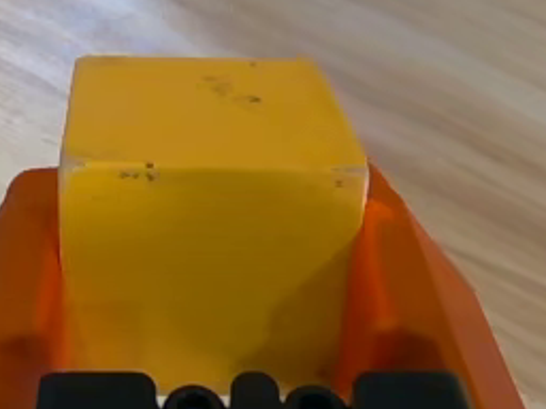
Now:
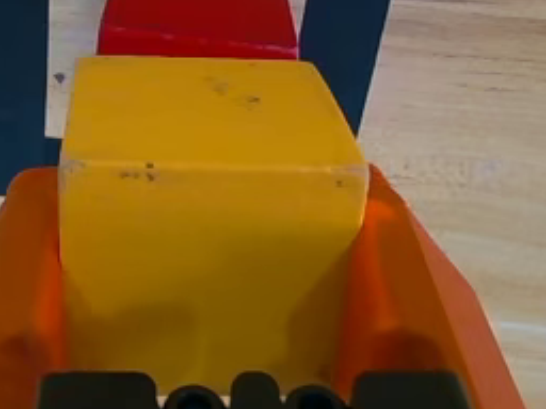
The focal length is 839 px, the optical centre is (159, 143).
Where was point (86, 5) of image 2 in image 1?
out of view
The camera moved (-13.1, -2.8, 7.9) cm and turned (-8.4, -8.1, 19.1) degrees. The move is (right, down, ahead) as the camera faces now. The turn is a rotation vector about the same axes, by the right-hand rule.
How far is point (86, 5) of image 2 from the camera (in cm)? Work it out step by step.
In image 1: out of view, so can't triangulate
Depth by eye ~ 20.5 cm
